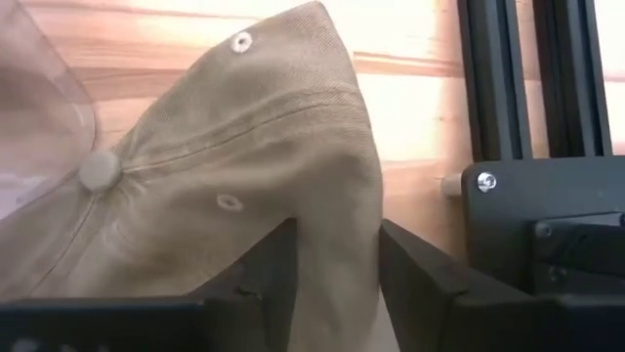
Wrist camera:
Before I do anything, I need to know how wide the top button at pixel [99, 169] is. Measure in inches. 0.6 inches.
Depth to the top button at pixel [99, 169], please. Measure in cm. 12.0 centimeters.
